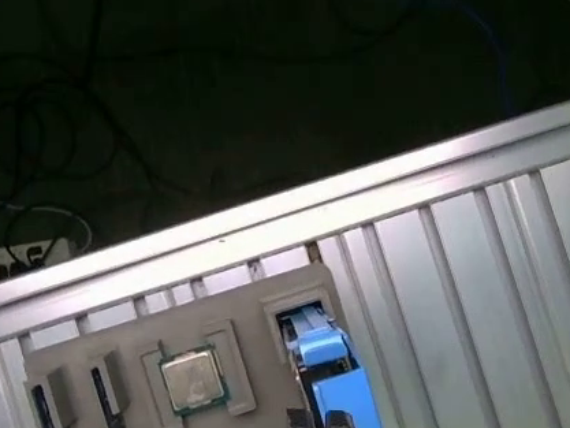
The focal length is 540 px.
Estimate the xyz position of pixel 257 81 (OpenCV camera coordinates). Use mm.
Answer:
(-61, -292, 1202)

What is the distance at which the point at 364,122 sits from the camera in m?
1.202

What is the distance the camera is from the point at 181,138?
1.192 meters

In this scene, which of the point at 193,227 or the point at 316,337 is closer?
the point at 316,337

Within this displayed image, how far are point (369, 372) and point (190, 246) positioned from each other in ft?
0.478

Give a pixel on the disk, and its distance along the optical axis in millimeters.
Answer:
(327, 363), 202 millimeters

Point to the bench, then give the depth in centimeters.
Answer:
[532, 302], 36.3 centimeters

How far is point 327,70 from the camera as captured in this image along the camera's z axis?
3.957 feet

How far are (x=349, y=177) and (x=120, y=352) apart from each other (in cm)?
18.8

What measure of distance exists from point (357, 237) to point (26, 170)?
103.9cm

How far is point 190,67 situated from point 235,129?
0.169 m

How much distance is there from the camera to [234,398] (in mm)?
338

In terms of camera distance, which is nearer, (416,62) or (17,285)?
(17,285)

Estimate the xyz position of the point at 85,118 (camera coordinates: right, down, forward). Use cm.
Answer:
(-44.0, -21.0, 119.4)

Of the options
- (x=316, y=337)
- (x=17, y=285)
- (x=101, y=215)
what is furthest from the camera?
(x=101, y=215)

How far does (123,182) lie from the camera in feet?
3.893

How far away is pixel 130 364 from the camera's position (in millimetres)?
343

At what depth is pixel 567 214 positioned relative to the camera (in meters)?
0.366

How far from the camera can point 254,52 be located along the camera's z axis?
1.205 metres
